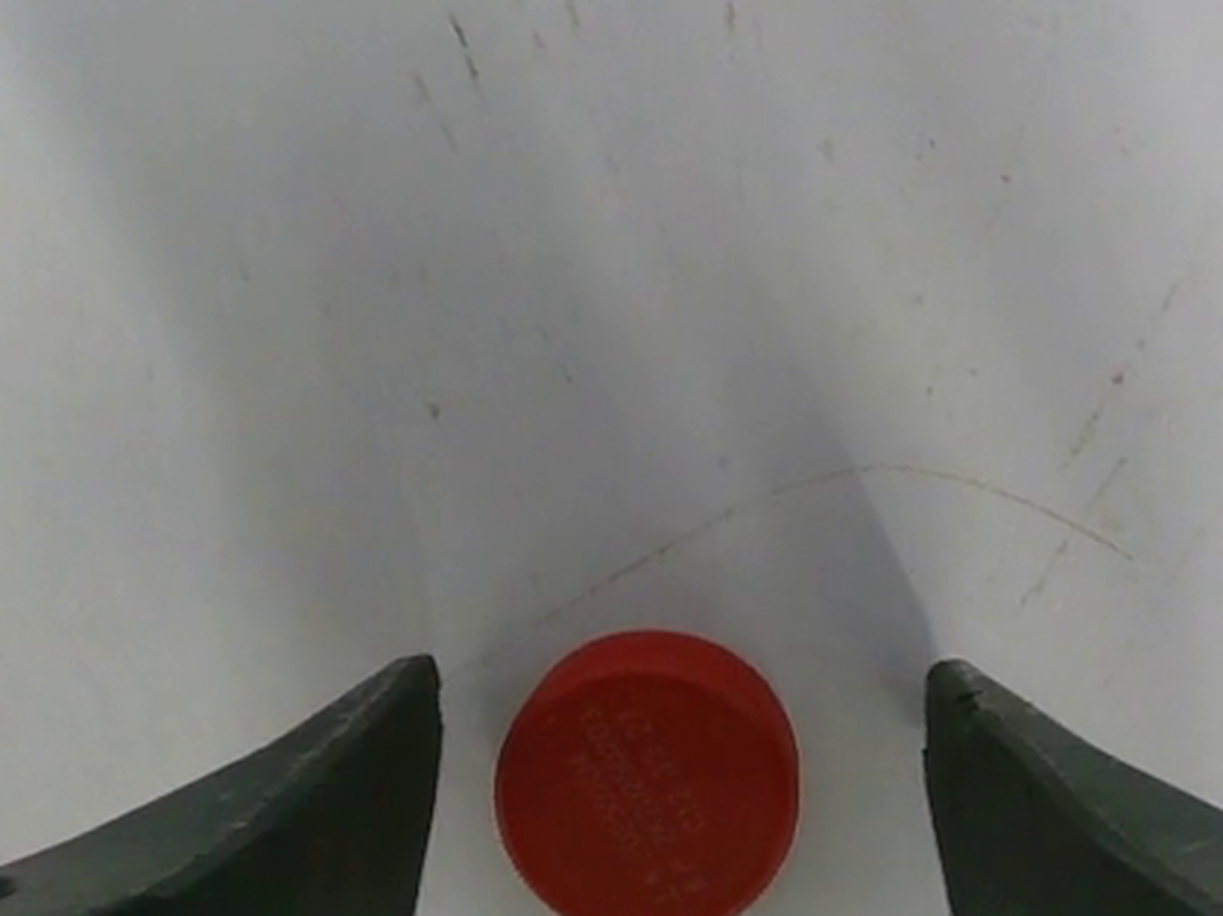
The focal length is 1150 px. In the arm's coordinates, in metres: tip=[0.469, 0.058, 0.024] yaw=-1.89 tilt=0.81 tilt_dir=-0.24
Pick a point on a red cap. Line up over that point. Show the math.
Red cap: pixel (648, 782)
Going straight down, the gripper lands at: (680, 686)
Error right in the picture: about -0.003 m
Error up in the picture: about -0.011 m
Picture right, in the arm's axes = (cos(yaw), sin(yaw)) = (cos(-1.89), sin(-1.89)) = (-0.314, -0.949)
Picture up, in the arm's axes = (-sin(yaw), cos(yaw)) = (0.949, -0.314)
Move = error right * picture right + error up * picture up = -0.003 * (-0.314, -0.949) + (-0.011) * (0.949, -0.314) = (-0.009, 0.006) m
Target = tip + move = (0.469, 0.058) + (-0.009, 0.006) = (0.460, 0.064) m
Length of the move = sqrt((-0.009)^2 + 0.006^2) = 0.011 m
Already lined up (within 0.02 m)? 0.011 < 0.02, so yes
